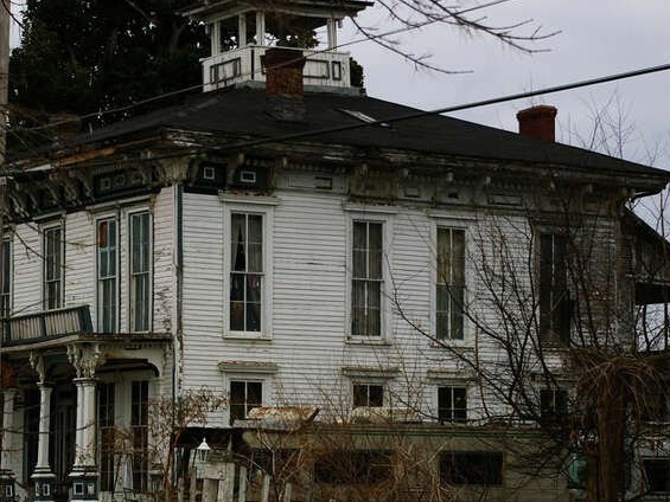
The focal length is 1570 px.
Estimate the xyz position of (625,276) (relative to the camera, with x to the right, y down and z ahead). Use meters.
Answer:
(5.17, 0.46, 28.23)

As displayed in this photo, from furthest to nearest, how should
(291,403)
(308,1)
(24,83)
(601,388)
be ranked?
(291,403), (601,388), (24,83), (308,1)

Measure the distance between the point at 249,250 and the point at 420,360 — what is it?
4505 mm

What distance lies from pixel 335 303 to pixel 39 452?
6.83 m

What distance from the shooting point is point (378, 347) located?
3302 centimetres

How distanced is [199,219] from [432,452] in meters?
8.34

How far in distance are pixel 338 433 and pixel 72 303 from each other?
11.2 metres

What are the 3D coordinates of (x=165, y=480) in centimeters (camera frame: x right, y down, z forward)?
(-252, 341, 2324)

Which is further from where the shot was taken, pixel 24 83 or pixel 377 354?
pixel 377 354

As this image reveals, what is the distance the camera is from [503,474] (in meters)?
25.7

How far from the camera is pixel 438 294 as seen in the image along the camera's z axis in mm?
33951

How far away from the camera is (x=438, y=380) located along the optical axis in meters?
33.5

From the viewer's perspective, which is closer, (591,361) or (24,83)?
(24,83)

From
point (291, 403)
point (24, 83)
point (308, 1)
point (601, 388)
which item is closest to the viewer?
point (308, 1)

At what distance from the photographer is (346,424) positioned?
25150 mm

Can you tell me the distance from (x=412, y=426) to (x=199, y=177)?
26.8ft

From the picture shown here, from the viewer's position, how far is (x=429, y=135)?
116 feet

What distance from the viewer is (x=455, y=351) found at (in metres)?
31.7

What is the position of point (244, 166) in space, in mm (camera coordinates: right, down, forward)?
(-1816, -1708, 31682)

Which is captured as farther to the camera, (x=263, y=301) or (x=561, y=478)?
(x=263, y=301)

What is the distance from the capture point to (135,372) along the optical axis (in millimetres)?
32675

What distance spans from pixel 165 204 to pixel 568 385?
8.69 m

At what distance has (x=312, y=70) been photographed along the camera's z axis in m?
38.0
